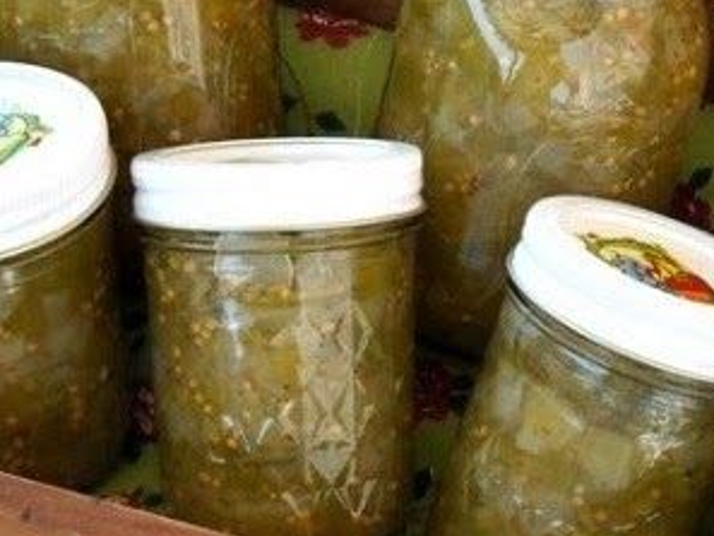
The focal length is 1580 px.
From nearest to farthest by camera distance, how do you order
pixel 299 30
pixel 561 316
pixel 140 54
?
pixel 561 316 < pixel 140 54 < pixel 299 30

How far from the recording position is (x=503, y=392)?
562 millimetres

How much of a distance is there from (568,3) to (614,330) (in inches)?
5.3

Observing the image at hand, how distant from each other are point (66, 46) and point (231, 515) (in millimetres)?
194

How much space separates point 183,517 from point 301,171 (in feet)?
0.50

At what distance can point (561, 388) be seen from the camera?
21.1 inches

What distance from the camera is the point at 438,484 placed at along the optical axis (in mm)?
641

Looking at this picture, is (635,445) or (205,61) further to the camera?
(205,61)

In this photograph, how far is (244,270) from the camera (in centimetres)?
55

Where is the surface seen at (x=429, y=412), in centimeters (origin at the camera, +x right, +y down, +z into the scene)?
(3, 6, 69)

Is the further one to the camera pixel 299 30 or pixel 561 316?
pixel 299 30

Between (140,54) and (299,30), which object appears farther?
(299,30)

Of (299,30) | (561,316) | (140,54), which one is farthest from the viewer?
(299,30)

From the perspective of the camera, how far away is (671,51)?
594 mm

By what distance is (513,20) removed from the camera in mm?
583

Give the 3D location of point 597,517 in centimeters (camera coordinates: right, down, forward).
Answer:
(8, 9, 55)

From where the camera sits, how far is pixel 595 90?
58 centimetres

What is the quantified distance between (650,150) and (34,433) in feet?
0.85

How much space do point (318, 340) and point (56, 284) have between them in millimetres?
97

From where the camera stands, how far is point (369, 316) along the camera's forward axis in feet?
1.89

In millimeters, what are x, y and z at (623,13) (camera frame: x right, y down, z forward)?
(98, -94, 576)

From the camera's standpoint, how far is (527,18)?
22.8 inches

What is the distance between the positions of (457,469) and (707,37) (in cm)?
20
